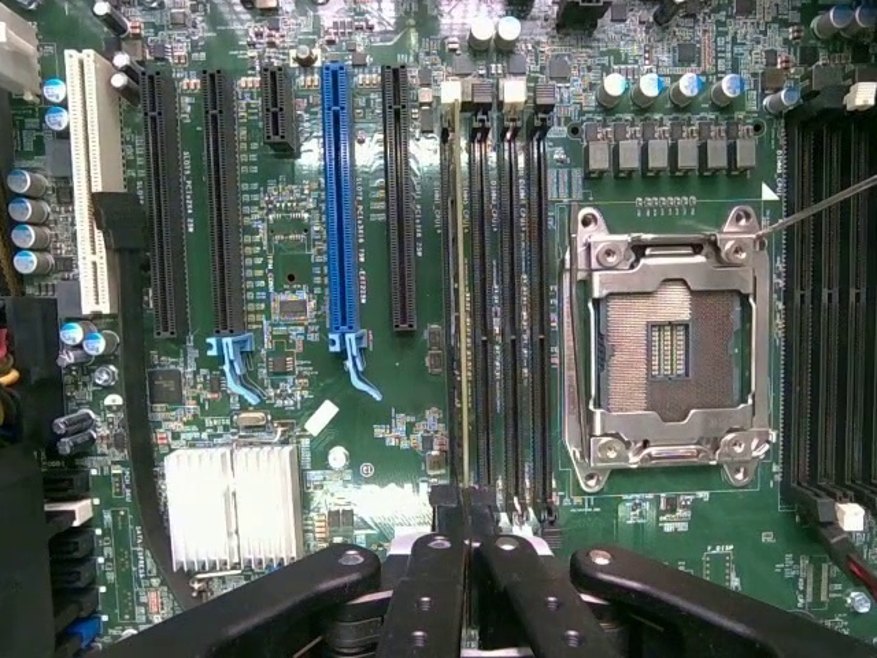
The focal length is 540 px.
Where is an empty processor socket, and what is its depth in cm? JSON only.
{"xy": [666, 351], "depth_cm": 19.6}
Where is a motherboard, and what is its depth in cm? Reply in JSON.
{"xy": [376, 458], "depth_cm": 19.7}
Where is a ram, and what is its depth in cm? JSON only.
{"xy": [461, 314], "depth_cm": 19.1}
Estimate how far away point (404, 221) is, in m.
0.190
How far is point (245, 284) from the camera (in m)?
0.194
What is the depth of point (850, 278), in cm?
19.2
